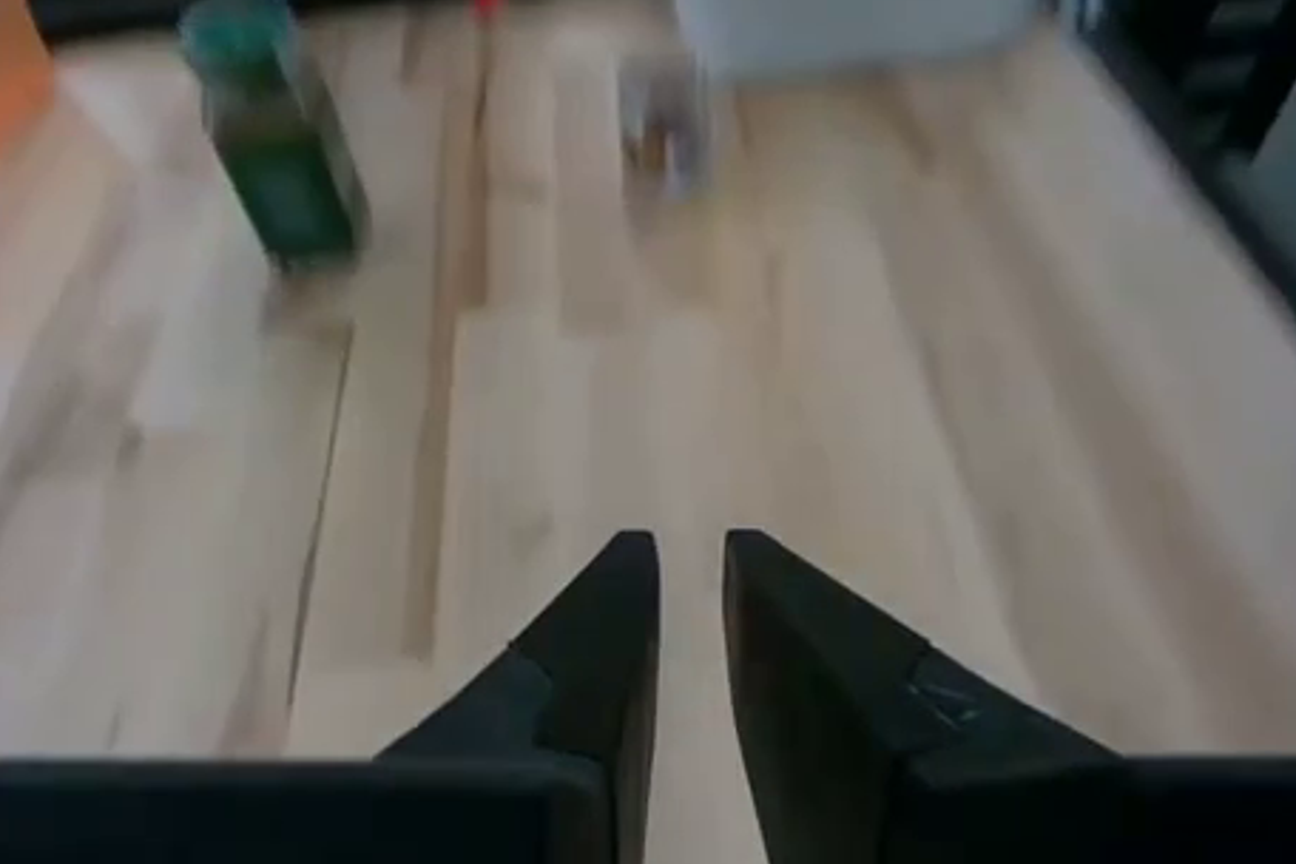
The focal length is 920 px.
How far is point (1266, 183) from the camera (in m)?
0.40
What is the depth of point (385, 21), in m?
0.57
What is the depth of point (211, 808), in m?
0.04
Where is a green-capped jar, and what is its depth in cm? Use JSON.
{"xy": [268, 109], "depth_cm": 35.6}
